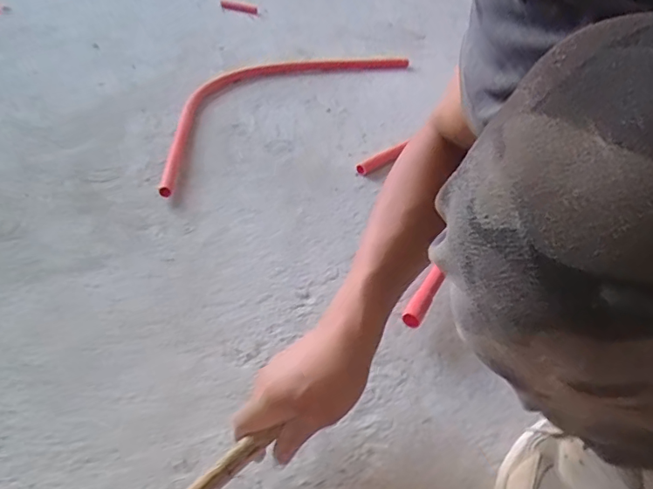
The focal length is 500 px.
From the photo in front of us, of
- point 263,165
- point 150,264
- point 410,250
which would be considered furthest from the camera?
point 263,165

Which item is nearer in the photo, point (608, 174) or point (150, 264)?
point (608, 174)

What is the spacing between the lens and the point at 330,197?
0.822m

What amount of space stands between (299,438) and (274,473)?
68 mm

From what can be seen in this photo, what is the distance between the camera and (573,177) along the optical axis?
0.465ft

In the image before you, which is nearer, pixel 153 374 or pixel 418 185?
pixel 418 185

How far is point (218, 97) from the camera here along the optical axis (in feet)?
3.483

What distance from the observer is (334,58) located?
1.328m

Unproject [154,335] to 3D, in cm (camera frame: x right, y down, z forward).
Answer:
(-19.8, 10.6, 58.1)

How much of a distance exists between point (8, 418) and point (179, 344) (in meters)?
0.175

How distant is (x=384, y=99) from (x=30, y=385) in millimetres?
872

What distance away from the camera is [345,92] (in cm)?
112.4

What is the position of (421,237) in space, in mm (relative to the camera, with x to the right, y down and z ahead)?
(85, -6, 452)

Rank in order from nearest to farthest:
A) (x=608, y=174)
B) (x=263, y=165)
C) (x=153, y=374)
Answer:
(x=608, y=174), (x=153, y=374), (x=263, y=165)

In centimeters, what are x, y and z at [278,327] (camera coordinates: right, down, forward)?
(-5.8, 10.0, 61.0)

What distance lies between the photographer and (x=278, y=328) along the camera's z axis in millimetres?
608

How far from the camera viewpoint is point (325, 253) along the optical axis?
28.21 inches

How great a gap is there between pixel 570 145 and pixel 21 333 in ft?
1.963

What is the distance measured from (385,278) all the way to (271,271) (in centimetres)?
26.8

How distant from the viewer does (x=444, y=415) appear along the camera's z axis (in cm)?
53.6

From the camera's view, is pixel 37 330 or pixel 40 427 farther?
pixel 37 330

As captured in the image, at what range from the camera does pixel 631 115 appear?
0.136 metres

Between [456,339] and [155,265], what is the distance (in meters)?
0.403
